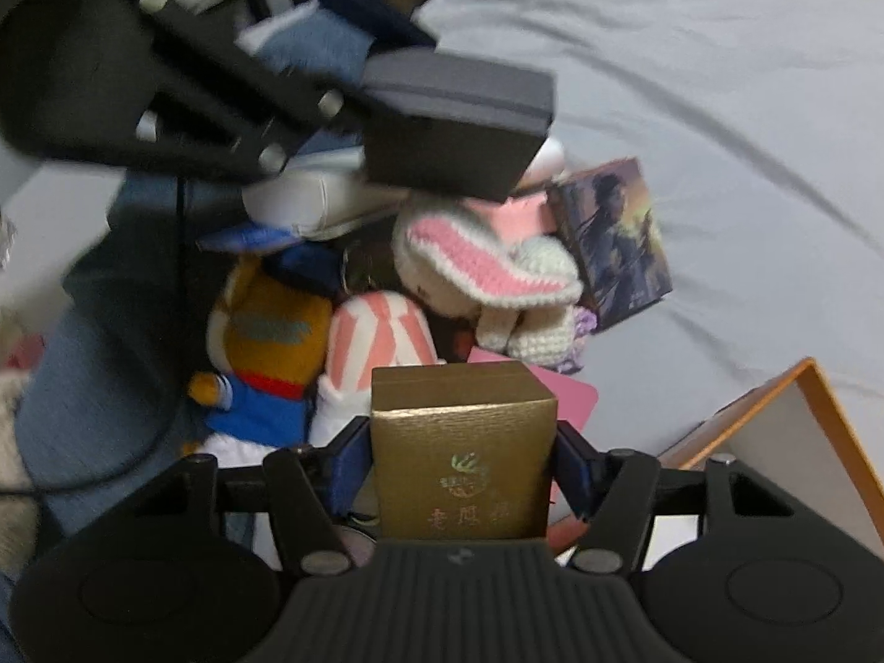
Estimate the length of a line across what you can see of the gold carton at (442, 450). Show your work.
Real size ≈ 4.7 cm
Opposite edges: (372, 452), (551, 449)
Apparent size = √((551 - 372)² + (452 - 449)²) = 179 px
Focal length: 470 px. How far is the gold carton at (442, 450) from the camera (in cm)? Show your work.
Distance = focal length × real size / apparent size = 470 × 4.7 / 179 = 12.3 cm
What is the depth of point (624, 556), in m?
0.059
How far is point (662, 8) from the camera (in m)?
0.495
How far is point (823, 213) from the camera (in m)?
0.339
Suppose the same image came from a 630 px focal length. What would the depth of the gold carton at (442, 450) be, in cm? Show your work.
Distance = focal length × real size / apparent size = 630 × 4.7 / 179 = 16.5 cm
